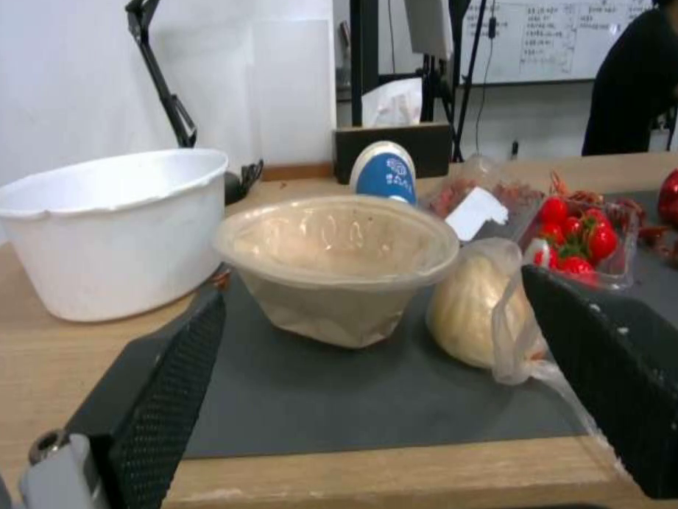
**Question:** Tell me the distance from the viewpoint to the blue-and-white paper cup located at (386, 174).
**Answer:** about 0.421 m

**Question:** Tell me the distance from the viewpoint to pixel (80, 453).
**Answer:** about 0.064 m

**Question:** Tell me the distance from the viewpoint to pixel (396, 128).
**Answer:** about 0.669 m

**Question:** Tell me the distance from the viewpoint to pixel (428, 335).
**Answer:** about 0.291 m

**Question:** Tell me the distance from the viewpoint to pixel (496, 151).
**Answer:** about 2.805 m

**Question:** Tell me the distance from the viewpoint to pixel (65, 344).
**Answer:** about 0.316 m

